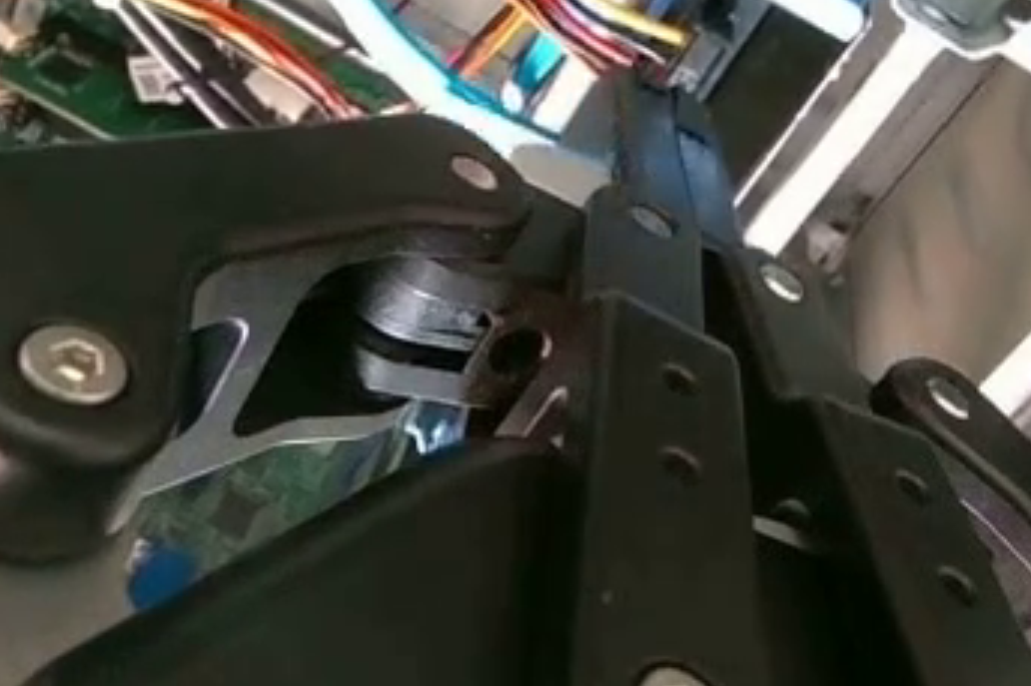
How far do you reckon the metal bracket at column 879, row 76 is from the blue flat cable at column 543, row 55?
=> The vector from the metal bracket at column 879, row 76 to the blue flat cable at column 543, row 55 has a length of 3.9in.
